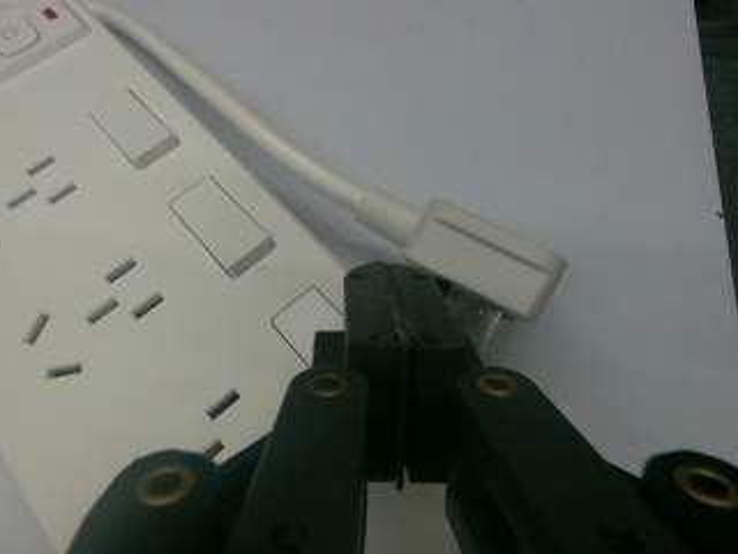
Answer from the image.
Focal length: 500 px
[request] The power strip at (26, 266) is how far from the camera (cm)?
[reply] 12.4
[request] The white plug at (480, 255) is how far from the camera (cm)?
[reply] 12.1
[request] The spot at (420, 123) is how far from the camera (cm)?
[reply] 17.8
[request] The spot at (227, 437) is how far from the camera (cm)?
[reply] 10.9
